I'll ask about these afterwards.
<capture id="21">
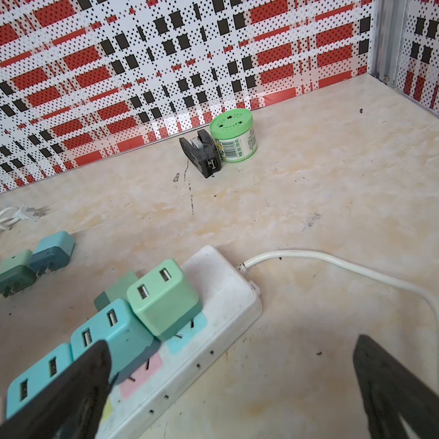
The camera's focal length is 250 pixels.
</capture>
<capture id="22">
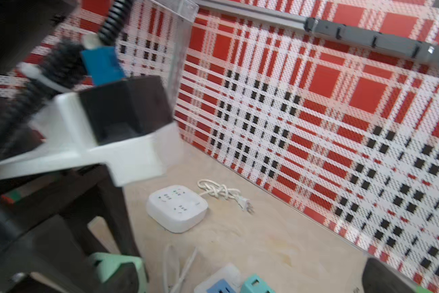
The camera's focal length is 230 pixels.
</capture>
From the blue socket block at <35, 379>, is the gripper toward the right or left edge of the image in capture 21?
Right
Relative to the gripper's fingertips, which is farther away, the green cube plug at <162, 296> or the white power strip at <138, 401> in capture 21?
The white power strip
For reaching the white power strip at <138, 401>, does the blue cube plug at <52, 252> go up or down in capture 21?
Down
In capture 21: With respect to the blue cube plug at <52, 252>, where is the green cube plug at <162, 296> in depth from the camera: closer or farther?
Closer
